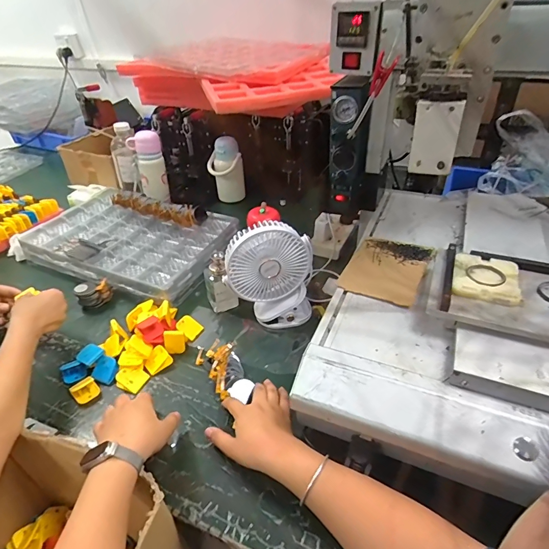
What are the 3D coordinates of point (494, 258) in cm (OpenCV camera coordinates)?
(30.0, -2.2, 51.4)

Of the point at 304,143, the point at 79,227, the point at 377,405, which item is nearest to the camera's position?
the point at 377,405

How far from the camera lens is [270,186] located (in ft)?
3.94

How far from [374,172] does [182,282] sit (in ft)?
1.42

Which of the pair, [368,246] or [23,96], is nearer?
[368,246]

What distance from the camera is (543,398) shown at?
380 millimetres

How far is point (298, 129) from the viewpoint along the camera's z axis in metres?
1.05

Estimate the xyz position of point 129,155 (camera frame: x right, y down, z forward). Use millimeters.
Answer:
(-403, -331, 1045)

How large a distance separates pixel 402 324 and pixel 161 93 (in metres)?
1.03

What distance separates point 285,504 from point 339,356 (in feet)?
0.64

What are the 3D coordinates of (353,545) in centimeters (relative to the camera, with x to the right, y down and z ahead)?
(8.3, 28.5, 39.5)

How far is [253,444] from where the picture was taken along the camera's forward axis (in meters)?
0.47

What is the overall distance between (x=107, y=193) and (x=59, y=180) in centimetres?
50.5

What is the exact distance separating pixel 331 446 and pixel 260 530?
0.428 feet

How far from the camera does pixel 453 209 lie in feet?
2.40

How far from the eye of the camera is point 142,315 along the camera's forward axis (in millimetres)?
695

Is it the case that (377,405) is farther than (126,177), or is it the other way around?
(126,177)

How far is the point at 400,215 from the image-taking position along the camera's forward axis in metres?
0.74

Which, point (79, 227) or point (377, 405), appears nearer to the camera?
point (377, 405)

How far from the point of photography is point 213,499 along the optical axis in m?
0.47

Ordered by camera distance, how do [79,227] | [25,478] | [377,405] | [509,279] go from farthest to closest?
1. [79,227]
2. [25,478]
3. [509,279]
4. [377,405]

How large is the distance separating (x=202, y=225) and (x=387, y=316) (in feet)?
1.92

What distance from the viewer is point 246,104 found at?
30.31 inches
